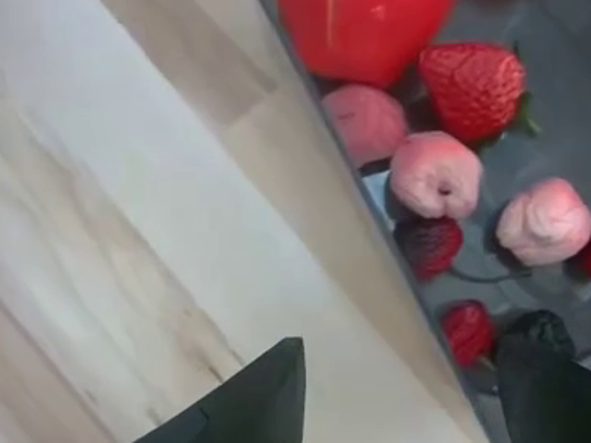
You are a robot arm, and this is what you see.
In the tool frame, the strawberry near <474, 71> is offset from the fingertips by 0.03 m right, 0.05 m up and 0.08 m forward.
